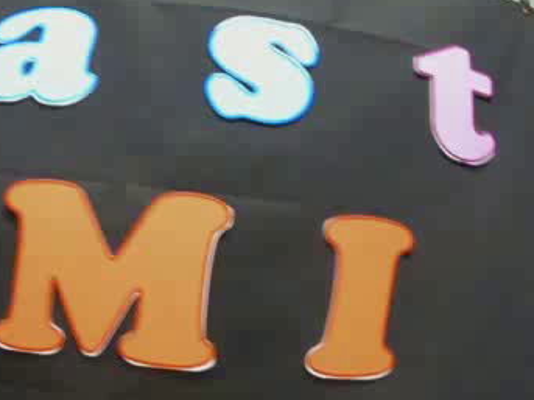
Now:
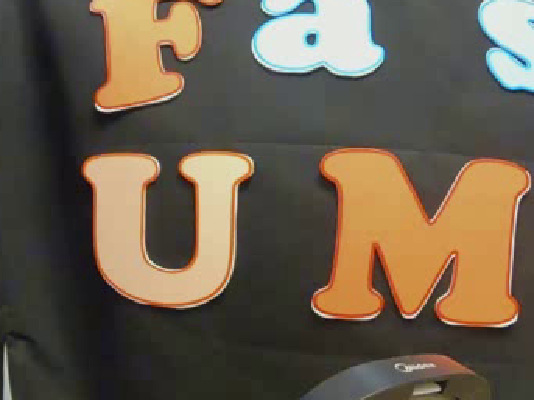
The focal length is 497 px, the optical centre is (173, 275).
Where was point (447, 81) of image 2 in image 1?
[156, 110]
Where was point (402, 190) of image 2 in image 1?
[86, 224]
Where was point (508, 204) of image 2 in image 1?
[203, 241]
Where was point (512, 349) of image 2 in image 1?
[211, 395]
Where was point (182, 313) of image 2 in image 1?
out of view
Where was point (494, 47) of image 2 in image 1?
[218, 73]
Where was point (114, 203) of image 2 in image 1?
out of view
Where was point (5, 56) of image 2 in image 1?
out of view
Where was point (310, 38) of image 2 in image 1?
[27, 66]
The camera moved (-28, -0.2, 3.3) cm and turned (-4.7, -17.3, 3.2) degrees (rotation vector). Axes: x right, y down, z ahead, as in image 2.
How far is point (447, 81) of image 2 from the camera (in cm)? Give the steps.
Same point in image 1: (156, 110)
Lens distortion: too large to triangulate
Depth: about 69.4 cm
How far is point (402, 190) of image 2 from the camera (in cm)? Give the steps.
Same point in image 1: (86, 224)
Lens distortion: too large to triangulate
Depth: about 72.9 cm
